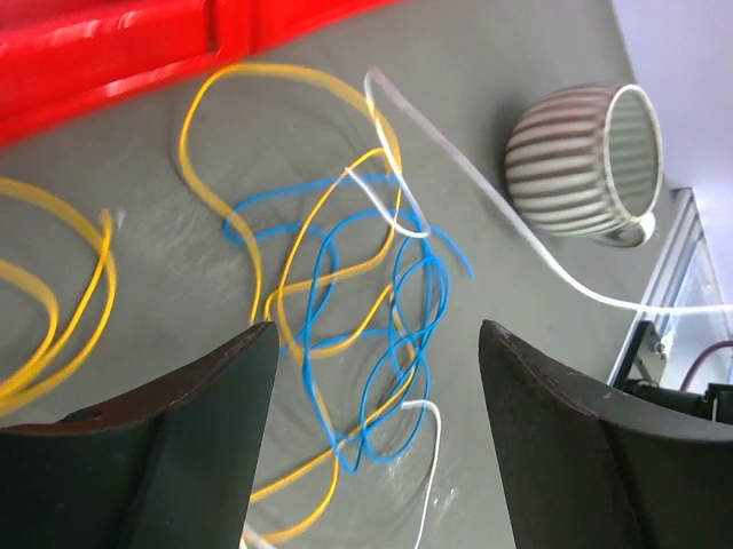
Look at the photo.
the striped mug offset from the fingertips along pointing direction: 5.7 inches
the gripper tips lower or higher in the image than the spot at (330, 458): higher
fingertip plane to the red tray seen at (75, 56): 1.8 inches
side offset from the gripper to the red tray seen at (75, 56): 3.4 inches to the left
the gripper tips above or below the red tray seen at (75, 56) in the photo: below
